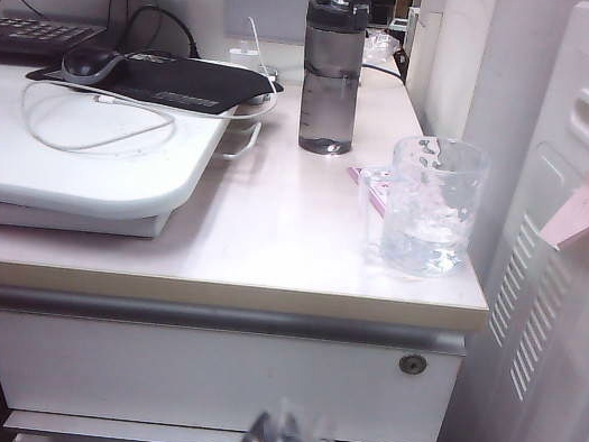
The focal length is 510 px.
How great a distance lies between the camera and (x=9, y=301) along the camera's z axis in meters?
0.441

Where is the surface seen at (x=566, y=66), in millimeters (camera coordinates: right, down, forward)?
(284, -161, 522)

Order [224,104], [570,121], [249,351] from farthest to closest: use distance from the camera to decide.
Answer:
[224,104] > [570,121] > [249,351]

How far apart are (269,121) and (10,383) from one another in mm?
452

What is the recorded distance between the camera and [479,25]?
0.612 m

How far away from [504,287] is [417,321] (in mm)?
291

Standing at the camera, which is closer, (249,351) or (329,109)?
(249,351)

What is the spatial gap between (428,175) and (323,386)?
0.221 metres

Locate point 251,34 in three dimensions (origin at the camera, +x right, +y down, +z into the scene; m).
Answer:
(-0.073, -0.323, 0.890)

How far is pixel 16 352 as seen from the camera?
1.534 ft

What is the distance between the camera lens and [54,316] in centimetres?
44.2

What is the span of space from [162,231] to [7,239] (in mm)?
121

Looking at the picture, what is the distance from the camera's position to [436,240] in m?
0.409

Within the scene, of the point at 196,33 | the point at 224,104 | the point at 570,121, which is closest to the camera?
the point at 570,121

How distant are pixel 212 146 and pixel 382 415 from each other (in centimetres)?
31.0

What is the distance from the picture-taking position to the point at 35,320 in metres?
0.446

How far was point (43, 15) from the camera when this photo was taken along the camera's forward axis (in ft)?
2.886

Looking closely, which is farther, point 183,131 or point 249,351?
point 183,131

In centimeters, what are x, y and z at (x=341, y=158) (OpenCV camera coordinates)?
(5.9, -7.8, 63.8)

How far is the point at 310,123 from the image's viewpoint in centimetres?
64.1

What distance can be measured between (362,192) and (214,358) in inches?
9.14

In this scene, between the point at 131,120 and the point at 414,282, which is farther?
the point at 131,120

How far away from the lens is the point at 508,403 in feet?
1.985
